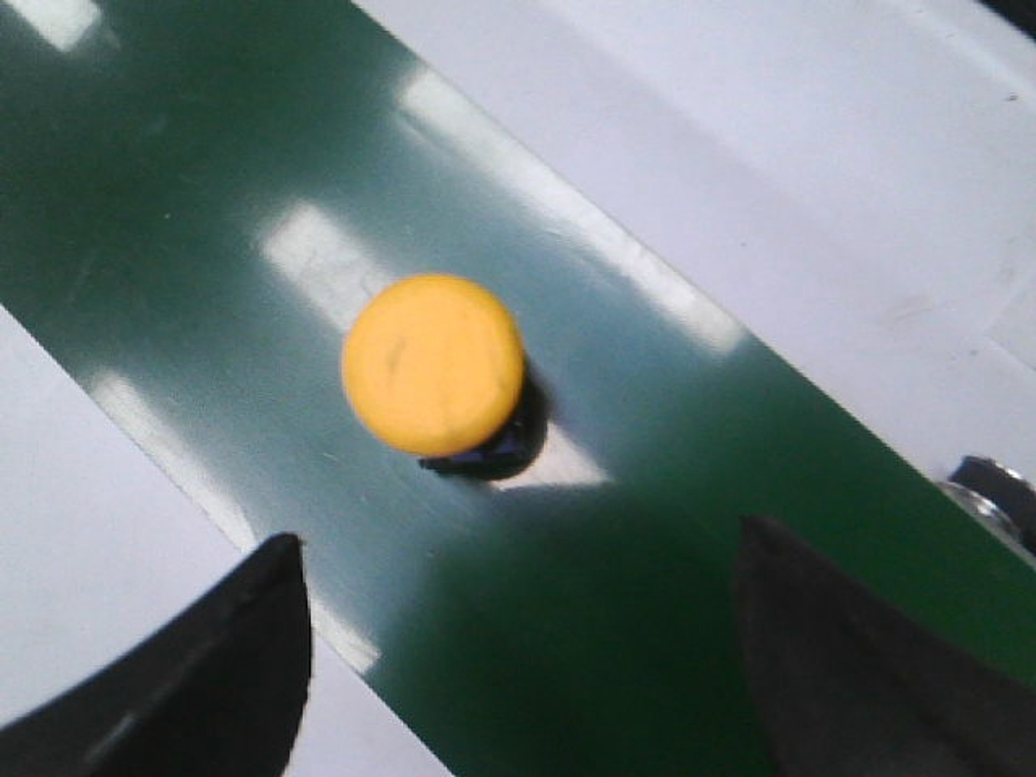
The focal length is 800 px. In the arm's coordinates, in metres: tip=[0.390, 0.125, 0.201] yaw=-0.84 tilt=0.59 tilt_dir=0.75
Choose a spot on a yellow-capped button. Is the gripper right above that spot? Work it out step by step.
Yellow-capped button: at (433, 356)
Where the gripper would land: (535, 572)
Gap right in the picture: about -0.015 m
Gap up in the picture: about 0.035 m
Picture right, in the arm's axes = (cos(yaw), sin(yaw)) = (cos(-0.84), sin(-0.84)) = (0.667, -0.745)
Picture up, in the arm's axes = (-sin(yaw), cos(yaw)) = (0.745, 0.667)
Move = gap right * picture right + gap up * picture up = -0.015 * (0.667, -0.745) + 0.035 * (0.745, 0.667) = (0.016, 0.035) m
Target = tip + move = (0.390, 0.125) + (0.016, 0.035) = (0.406, 0.160) m
Length of the move = sqrt(0.016^2 + 0.035^2) = 0.038 m
Lined up (within 0.02 m)? 0.038 >= 0.02, so no
